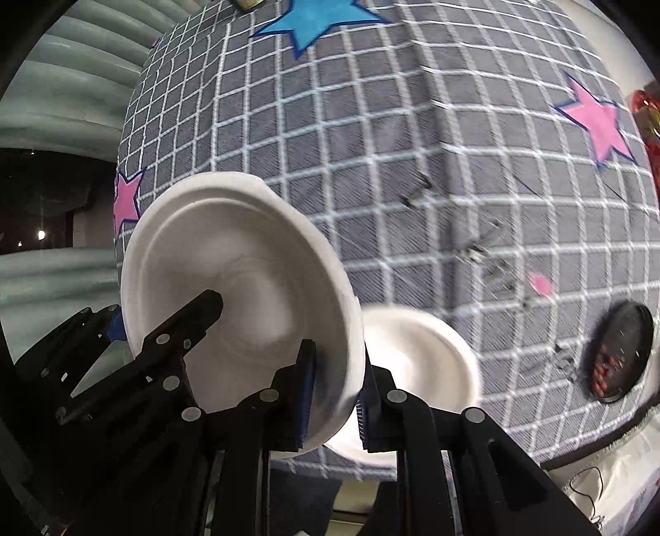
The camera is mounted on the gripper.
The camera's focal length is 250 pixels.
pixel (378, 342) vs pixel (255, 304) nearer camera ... pixel (255, 304)
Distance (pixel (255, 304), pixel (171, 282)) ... 58 mm
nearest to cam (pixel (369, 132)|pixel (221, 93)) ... pixel (369, 132)
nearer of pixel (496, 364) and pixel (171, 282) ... pixel (171, 282)
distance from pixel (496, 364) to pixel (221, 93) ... 400 mm
